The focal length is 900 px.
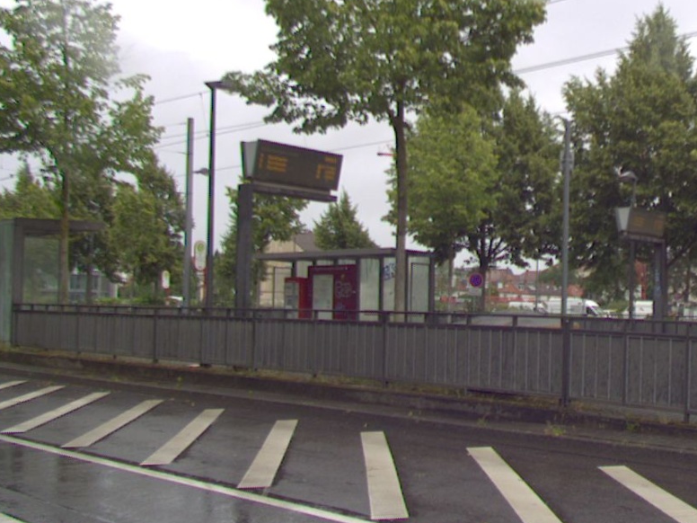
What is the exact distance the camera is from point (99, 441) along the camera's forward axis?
396 inches

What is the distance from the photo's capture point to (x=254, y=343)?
13387 mm

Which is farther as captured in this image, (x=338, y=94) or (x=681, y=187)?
(x=681, y=187)

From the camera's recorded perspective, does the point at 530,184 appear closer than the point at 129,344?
No

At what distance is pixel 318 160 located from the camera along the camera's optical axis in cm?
1488

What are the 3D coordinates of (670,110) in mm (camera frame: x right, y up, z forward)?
(11959, 5494, 32029)

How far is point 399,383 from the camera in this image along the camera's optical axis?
36.3 feet

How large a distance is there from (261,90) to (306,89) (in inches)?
24.3

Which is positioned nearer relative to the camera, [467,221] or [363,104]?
[363,104]

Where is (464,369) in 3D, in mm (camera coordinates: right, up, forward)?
(1343, -1215, 10213)

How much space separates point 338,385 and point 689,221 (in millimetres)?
26190

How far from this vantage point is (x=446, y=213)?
1072 inches

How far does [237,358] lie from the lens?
1375 centimetres

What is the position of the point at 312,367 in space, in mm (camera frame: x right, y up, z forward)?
(-456, -1409, 12389)

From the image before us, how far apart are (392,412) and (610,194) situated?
25.1 metres

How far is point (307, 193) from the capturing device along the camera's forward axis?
14.8 meters

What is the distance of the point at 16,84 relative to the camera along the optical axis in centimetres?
1945

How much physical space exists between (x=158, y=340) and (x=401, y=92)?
679cm

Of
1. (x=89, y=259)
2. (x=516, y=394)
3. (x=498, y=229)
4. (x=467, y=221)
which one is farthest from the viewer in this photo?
(x=89, y=259)

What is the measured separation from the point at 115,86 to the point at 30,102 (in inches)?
78.1

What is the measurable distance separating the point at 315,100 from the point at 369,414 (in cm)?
430

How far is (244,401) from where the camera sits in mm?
12463

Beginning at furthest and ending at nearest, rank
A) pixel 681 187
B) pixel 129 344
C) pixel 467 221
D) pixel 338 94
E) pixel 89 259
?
pixel 89 259, pixel 681 187, pixel 467 221, pixel 129 344, pixel 338 94
